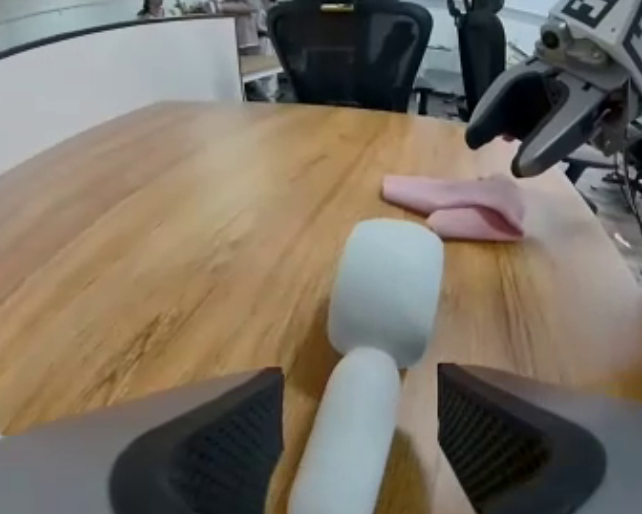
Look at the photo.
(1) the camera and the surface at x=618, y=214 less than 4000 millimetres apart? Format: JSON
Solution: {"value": true}
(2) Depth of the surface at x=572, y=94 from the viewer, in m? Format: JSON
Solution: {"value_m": 0.151}
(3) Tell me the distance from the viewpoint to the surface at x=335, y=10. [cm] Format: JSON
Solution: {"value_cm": 63.7}
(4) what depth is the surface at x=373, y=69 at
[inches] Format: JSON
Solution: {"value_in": 30.7}
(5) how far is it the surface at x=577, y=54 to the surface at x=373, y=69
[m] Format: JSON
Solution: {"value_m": 0.773}
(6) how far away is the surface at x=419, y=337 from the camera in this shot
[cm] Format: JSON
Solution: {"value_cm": 11.6}
